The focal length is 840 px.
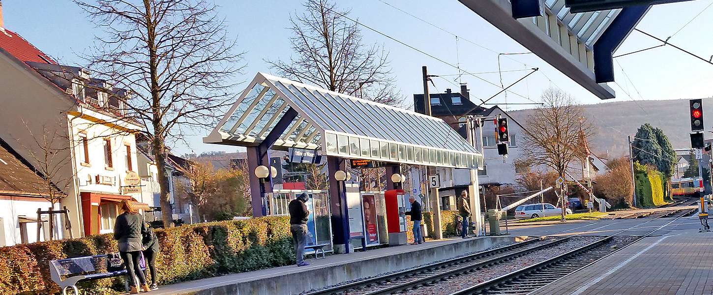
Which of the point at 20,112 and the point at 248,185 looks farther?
the point at 248,185

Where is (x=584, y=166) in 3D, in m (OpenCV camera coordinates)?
(21.65, 1.84, 79.62)

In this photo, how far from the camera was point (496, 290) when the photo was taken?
1544 centimetres

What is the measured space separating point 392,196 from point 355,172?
1322 cm

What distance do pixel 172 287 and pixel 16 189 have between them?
51.6 ft

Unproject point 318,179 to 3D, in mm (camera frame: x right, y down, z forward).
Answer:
(-2623, 2217, 57812)

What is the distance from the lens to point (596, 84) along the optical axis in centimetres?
1487

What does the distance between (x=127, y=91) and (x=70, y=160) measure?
1222 cm

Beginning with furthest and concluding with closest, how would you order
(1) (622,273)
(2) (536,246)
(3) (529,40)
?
(2) (536,246) → (1) (622,273) → (3) (529,40)

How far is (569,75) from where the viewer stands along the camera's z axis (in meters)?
14.1

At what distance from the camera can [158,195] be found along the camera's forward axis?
59031 mm

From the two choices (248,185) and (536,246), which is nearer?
(536,246)

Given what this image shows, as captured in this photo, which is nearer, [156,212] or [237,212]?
[156,212]

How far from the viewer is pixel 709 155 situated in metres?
42.4

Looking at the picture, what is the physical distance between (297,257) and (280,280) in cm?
339

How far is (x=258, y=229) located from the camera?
20.1 m

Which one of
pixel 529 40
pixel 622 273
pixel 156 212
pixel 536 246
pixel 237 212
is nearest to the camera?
pixel 529 40

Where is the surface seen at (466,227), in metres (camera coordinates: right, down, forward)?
(4.31, 3.14, 32.97)

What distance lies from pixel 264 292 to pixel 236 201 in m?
59.1

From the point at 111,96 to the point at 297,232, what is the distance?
638 centimetres

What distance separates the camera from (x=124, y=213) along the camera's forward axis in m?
14.8

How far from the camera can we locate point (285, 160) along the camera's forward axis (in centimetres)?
2545

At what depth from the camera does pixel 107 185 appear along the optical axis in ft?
124
